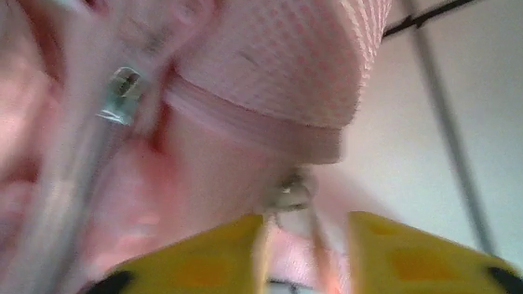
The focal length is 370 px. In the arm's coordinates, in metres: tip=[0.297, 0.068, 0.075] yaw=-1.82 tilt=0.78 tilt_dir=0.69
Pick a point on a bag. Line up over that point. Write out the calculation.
Bag: pixel (193, 14)
Where the gripper would land: (408, 177)
Offset right in the image ≈ -0.030 m
Offset up in the image ≈ 0.057 m
Image right, in the arm's axes = (cos(yaw), sin(yaw)) = (cos(-1.82), sin(-1.82)) = (-0.247, -0.969)
Image up, in the arm's axes = (-sin(yaw), cos(yaw)) = (0.969, -0.247)
Move = offset right × image right + offset up × image up = -0.030 × (-0.247, -0.969) + 0.057 × (0.969, -0.247) = (0.063, 0.015) m
New position = tip + move = (0.297, 0.068) + (0.063, 0.015) = (0.360, 0.083) m
Length of the move = √(0.063² + 0.015²) = 0.065 m
Lined up already (within 0.02 m)? 0.065 ≥ 0.02, so no
